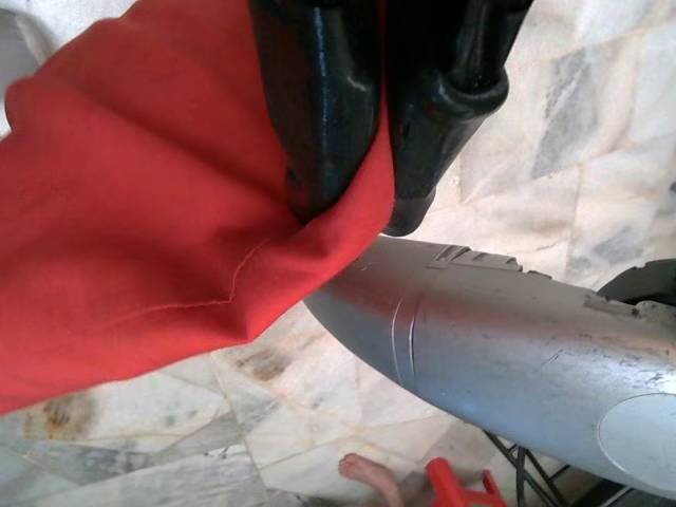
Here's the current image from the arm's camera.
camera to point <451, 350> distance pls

Around 218 mm.

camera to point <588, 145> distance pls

Around 930 mm.

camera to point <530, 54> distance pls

Around 795 mm.

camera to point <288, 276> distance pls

Around 74 mm.

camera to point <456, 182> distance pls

Around 877 mm.

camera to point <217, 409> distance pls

Around 946 mm.

